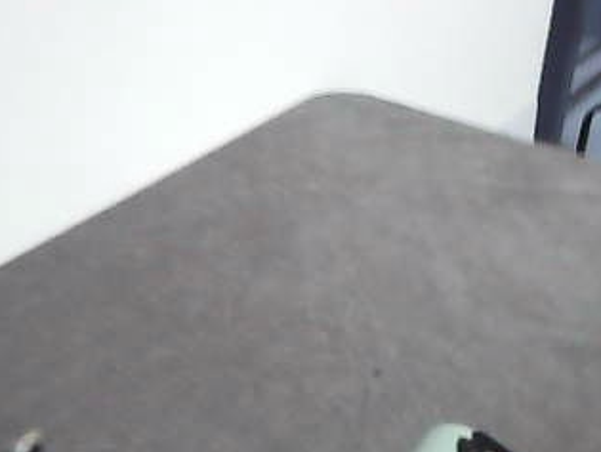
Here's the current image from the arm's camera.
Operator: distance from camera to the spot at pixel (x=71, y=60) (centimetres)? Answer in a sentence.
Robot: The spot at pixel (x=71, y=60) is at a depth of 63.6 cm.
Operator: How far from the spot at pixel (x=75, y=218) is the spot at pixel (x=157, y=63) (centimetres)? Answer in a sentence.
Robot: Taking depth into account, the spot at pixel (x=157, y=63) and the spot at pixel (x=75, y=218) are 14.4 cm apart.
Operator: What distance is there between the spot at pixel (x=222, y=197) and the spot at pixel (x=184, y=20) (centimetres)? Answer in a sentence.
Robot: The straight-line distance between the spot at pixel (x=222, y=197) and the spot at pixel (x=184, y=20) is 15.0 cm.
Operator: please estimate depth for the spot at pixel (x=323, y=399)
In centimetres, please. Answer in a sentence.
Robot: The camera sees the spot at pixel (x=323, y=399) at a depth of 53.1 cm.
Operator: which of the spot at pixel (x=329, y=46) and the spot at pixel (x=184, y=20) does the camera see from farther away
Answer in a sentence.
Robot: Of the spot at pixel (x=329, y=46) and the spot at pixel (x=184, y=20), the camera is farther from the spot at pixel (x=329, y=46).
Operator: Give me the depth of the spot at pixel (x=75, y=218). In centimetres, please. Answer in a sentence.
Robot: From the lens, the spot at pixel (x=75, y=218) is about 69.3 cm away.
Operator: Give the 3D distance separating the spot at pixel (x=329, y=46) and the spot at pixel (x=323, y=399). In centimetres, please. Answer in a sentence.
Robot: The straight-line distance between the spot at pixel (x=329, y=46) and the spot at pixel (x=323, y=399) is 47.9 cm.
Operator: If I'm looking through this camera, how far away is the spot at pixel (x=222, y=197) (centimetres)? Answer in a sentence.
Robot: In camera coordinates, the spot at pixel (x=222, y=197) has a depth of 72.9 cm.
